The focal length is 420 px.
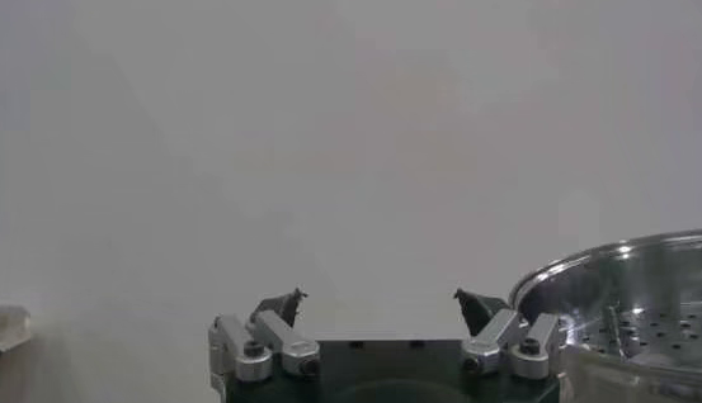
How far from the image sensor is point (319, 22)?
1.905 feet

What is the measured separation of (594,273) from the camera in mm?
415

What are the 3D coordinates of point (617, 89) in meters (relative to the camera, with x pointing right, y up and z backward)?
(0.381, 0.161, -0.587)

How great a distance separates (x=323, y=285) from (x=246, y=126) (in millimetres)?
257

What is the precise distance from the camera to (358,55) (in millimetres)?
585

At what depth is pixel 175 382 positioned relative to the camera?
2.106 feet

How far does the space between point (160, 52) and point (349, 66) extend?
0.266 meters

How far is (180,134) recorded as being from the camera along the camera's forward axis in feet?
1.969

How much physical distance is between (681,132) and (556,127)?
0.598 ft

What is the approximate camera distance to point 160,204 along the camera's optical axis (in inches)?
24.08

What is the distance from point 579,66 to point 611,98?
65mm

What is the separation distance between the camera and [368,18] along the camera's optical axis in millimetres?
580

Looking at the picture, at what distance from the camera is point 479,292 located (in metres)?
0.624

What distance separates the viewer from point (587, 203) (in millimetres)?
604

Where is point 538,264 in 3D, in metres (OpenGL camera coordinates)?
(0.282, -0.094, -0.618)

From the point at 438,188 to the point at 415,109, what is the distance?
117 millimetres

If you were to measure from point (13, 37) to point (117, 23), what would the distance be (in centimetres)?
14.9

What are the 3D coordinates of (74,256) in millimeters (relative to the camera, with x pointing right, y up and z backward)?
(-412, -82, -622)
